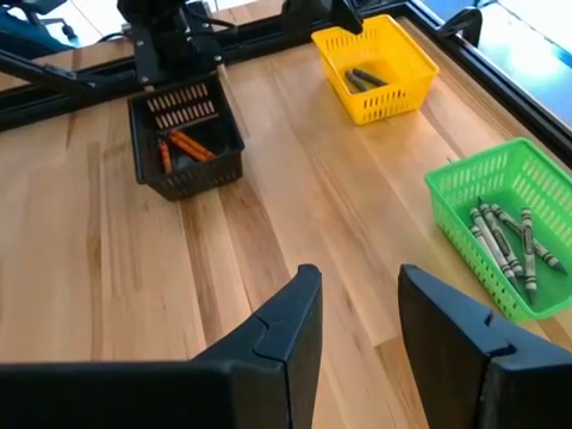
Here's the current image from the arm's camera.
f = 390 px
| the green bin at [536, 238] horizontal offset from tool tip | Right by 18cm. |
